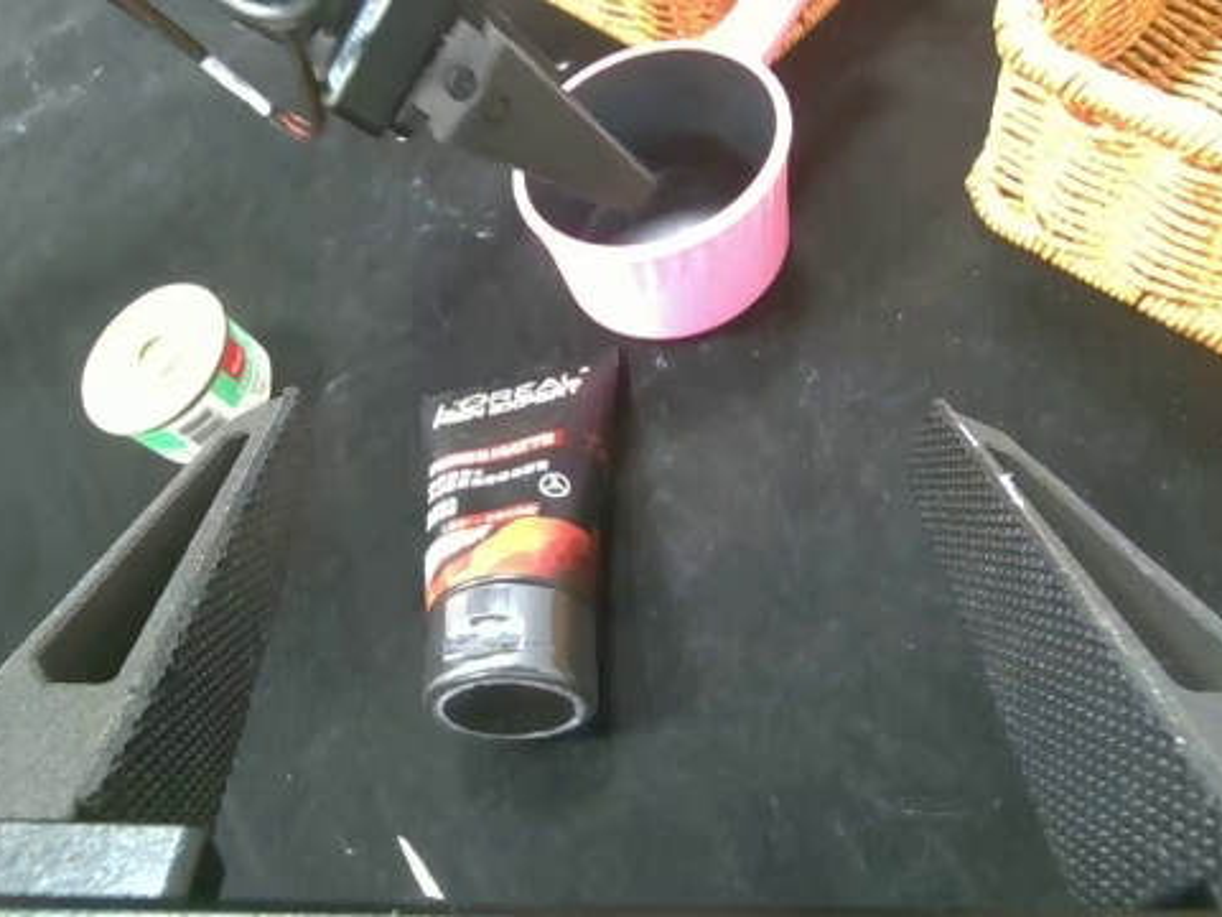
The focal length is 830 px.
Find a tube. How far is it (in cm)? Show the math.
Pixel: (518, 436)
Edges: (428, 543), (599, 543)
Size in the image = 599 - 428 = 171 px
Physical size: about 5.1 cm
Depth = focal length * physical size / size in the image = 830 * 5.1 / 171 = 24.8 cm
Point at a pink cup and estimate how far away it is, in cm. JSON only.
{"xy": [665, 271], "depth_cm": 24.8}
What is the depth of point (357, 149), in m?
0.385
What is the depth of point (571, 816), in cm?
23.8
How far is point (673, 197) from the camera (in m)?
0.287
